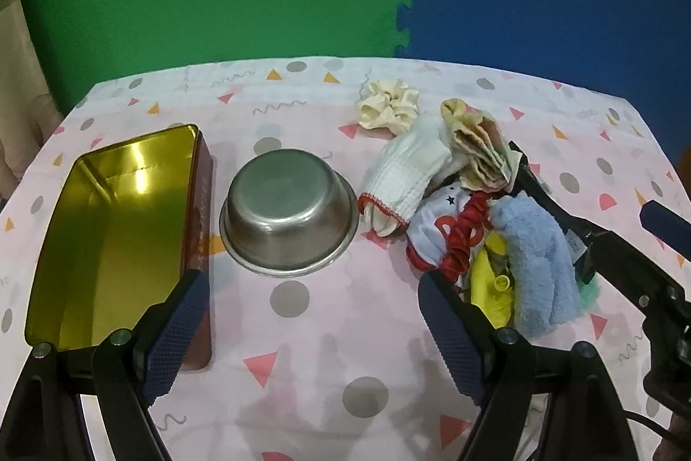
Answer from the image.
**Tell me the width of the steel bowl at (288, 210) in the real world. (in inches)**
4.4

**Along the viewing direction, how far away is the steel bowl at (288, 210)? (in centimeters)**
23.7

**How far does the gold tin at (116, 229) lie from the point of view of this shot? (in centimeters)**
28.1

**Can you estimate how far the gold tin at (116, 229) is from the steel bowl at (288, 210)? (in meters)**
0.200

